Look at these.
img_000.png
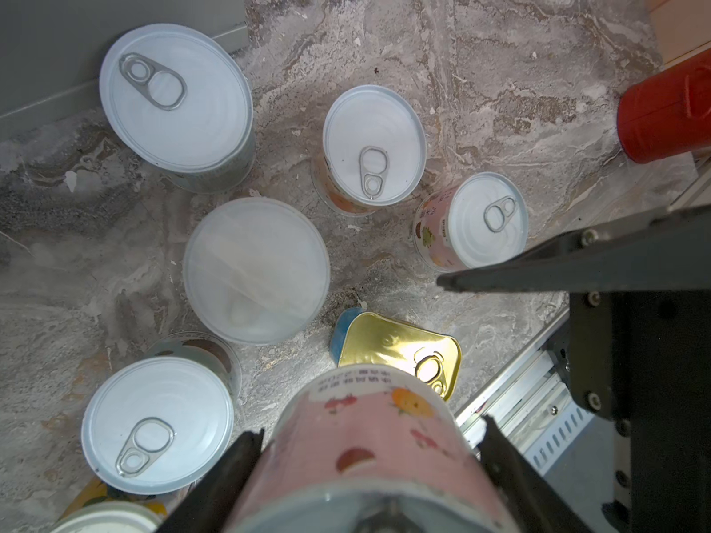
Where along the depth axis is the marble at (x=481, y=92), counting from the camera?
299 mm

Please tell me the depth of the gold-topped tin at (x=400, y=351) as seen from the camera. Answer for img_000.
228 mm

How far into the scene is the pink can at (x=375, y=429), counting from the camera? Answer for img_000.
69 mm

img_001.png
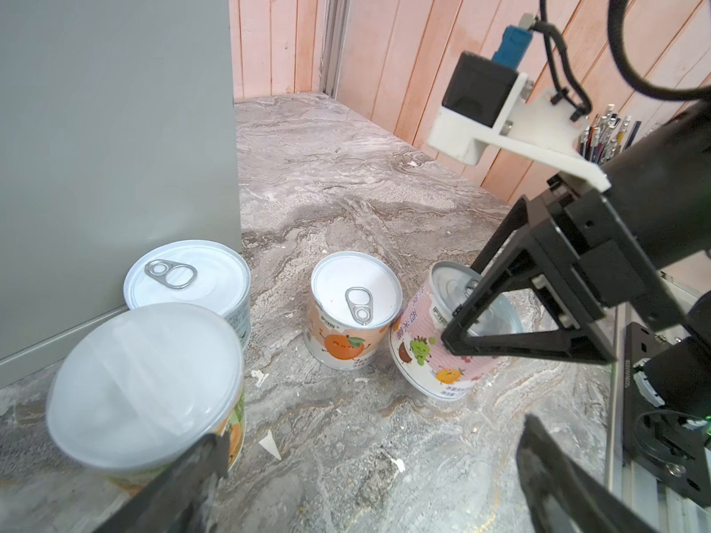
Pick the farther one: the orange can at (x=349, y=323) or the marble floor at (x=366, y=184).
the marble floor

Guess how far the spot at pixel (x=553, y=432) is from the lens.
258 mm

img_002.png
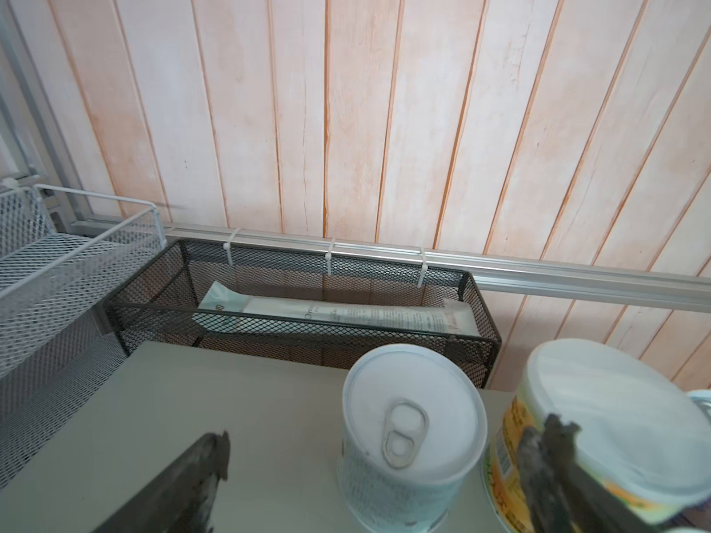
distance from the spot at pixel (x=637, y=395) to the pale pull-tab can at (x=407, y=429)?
107 mm

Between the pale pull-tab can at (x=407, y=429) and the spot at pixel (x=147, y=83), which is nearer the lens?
the pale pull-tab can at (x=407, y=429)

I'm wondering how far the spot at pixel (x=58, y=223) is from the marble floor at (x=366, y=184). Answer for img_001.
370 mm

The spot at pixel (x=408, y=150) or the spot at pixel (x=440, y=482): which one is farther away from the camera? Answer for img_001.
the spot at pixel (x=408, y=150)

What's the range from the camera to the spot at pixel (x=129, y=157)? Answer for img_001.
178 mm

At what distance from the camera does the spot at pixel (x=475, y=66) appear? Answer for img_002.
287 mm

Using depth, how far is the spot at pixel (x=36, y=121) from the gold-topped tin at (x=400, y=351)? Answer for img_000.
282 mm

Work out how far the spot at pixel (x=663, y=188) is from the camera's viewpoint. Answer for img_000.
378 mm

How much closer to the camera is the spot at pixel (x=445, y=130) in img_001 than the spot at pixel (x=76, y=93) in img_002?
156 mm

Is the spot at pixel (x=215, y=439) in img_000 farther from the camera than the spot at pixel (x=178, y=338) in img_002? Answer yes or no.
no

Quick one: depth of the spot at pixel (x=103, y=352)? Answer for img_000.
219 mm

